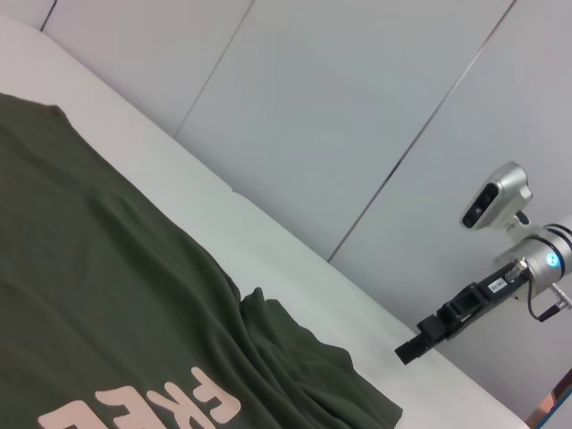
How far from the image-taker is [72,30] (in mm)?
1085

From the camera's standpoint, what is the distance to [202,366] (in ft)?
1.350

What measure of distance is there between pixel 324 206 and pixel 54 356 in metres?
0.634

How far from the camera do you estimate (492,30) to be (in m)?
0.817

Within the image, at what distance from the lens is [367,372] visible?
1.940ft

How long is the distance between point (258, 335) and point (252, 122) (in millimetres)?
544

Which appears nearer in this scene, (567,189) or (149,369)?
(149,369)

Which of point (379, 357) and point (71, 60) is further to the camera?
point (71, 60)

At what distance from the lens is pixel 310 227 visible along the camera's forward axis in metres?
0.926

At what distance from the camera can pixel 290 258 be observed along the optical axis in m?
0.791

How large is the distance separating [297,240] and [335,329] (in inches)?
10.71

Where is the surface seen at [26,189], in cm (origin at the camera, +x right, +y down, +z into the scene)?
(-22.6, -2.5, 48.9)

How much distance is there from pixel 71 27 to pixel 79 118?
41.0 centimetres

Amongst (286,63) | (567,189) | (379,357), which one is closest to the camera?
(379,357)

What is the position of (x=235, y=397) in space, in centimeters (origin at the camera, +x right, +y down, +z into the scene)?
(-3.3, 13.2, 40.2)

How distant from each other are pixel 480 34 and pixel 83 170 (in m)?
0.602

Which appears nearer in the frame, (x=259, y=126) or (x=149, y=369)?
(x=149, y=369)

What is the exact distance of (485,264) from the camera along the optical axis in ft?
2.717

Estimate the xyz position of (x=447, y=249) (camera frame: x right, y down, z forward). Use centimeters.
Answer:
(26.0, 5.0, 84.9)

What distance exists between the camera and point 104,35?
1.062 m

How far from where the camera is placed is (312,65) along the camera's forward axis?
917 mm

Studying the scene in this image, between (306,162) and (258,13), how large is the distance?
0.893 ft

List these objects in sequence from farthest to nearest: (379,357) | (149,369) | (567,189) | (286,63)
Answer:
(286,63)
(567,189)
(379,357)
(149,369)
